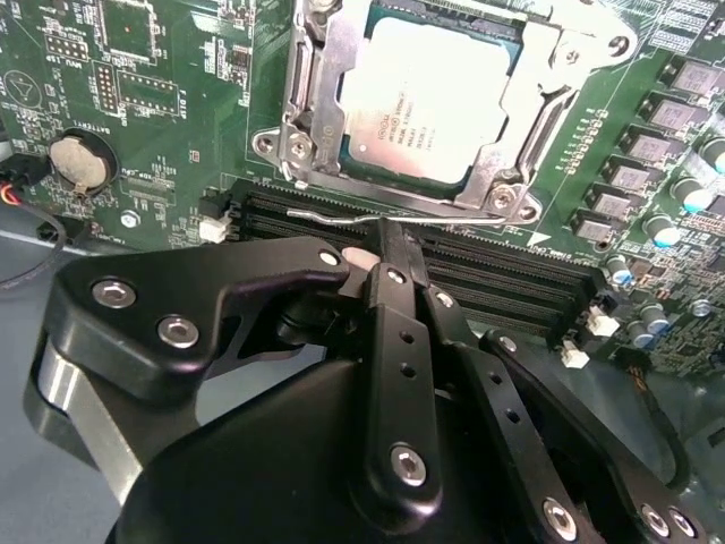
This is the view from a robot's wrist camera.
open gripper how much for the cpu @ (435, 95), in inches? Around 2.0 inches.
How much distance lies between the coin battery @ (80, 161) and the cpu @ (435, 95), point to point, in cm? Around 12.8 centimetres.
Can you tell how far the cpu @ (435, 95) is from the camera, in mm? Around 131 millimetres.
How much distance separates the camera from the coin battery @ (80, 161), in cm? Around 16.2 centimetres.
